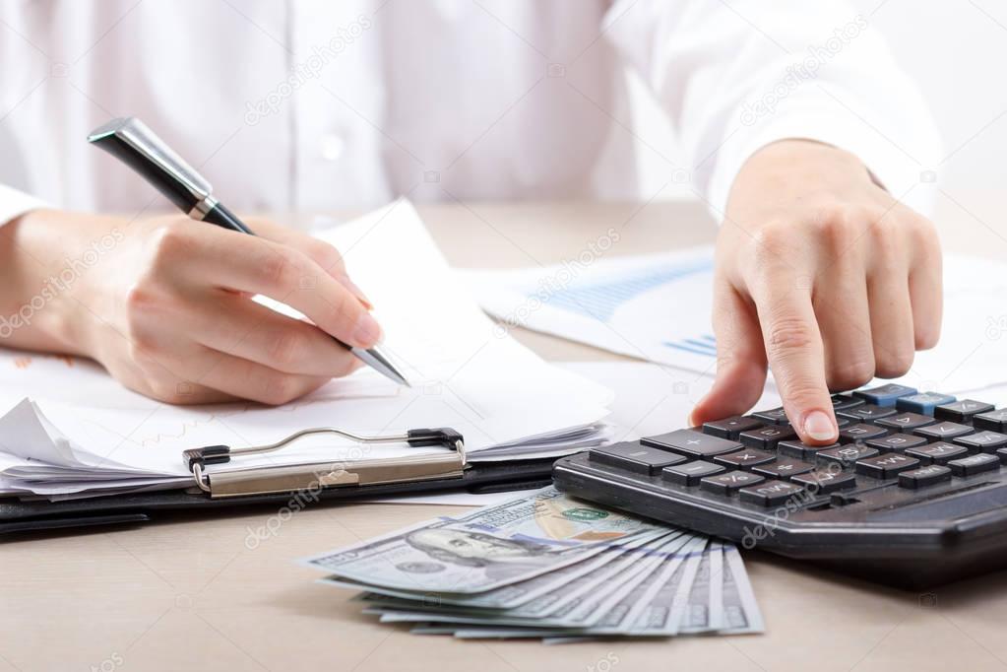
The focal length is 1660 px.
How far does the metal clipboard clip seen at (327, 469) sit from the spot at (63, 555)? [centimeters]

around 11.0 centimeters

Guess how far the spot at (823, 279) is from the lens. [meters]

around 0.789 meters

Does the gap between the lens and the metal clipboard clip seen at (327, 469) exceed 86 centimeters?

no

